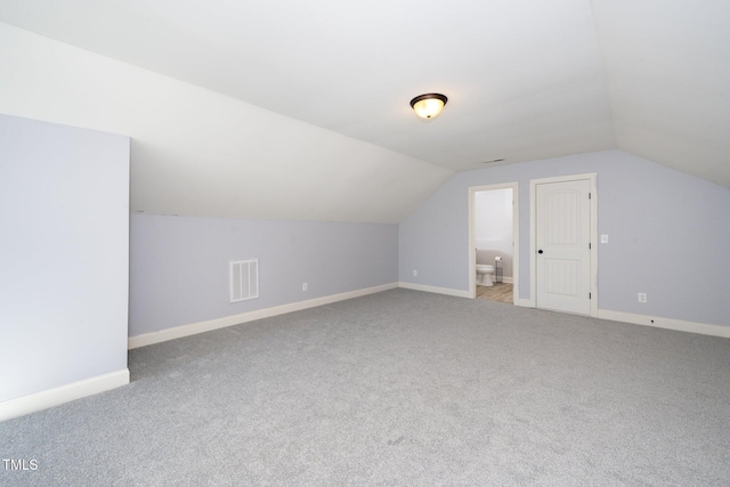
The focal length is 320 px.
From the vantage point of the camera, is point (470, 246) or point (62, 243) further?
point (470, 246)

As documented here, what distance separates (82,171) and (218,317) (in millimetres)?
2290

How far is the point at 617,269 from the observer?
441 cm

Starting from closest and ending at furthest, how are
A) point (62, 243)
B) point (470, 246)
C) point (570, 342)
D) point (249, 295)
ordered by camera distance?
point (62, 243) → point (570, 342) → point (249, 295) → point (470, 246)

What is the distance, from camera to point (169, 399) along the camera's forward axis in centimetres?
234

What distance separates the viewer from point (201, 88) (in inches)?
102

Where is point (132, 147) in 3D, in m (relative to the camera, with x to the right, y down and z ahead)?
(-2.03, -0.84, 2.77)

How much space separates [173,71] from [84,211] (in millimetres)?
1257

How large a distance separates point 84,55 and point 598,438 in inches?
159

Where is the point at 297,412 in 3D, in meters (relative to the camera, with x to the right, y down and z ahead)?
(-0.47, 1.16, 2.19)

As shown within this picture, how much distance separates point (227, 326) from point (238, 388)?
1.82 metres

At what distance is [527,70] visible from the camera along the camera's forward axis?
7.67 feet

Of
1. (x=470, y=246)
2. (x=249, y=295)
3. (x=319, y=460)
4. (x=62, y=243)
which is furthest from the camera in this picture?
(x=470, y=246)

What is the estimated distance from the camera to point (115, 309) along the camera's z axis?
2.55 metres

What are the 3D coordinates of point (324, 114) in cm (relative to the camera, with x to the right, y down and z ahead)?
(-40, -128, 316)

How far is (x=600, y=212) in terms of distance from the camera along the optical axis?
14.8 ft

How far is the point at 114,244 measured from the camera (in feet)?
8.35

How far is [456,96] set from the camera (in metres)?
2.76

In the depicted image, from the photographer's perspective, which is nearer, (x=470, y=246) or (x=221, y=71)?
(x=221, y=71)

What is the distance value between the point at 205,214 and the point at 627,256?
5.62m

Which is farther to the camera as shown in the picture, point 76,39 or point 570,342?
point 570,342

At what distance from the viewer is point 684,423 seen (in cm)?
204

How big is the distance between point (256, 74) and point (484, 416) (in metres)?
2.93
